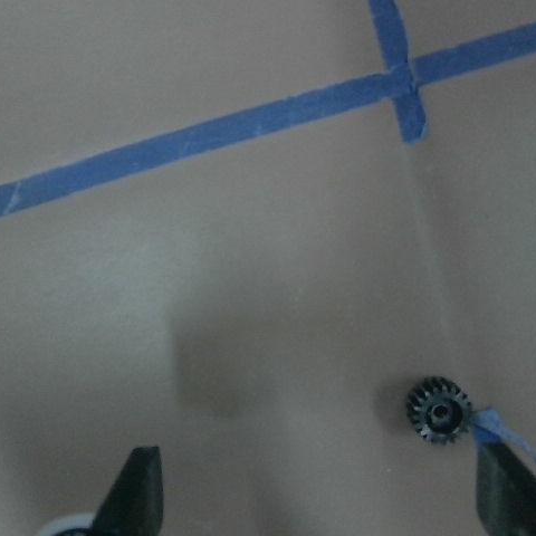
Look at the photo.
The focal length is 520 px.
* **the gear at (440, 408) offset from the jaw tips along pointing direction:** 2.9cm
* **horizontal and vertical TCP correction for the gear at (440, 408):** 4.7cm right, 0.4cm up
